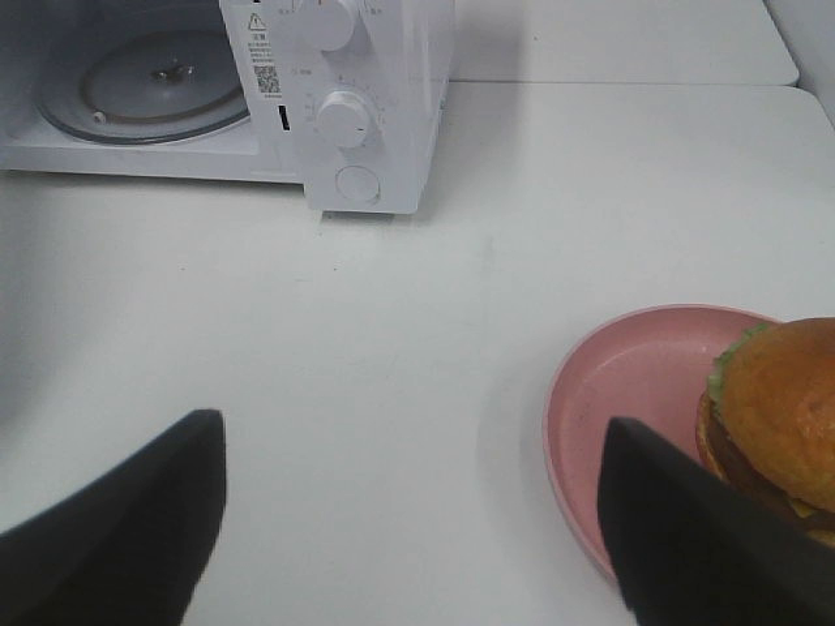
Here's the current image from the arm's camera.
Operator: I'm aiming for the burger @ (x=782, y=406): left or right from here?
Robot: right
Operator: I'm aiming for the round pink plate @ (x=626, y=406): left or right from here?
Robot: right
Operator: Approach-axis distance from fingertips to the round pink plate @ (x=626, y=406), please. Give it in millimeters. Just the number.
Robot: 247
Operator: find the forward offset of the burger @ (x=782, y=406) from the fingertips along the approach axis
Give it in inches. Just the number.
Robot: 6.1
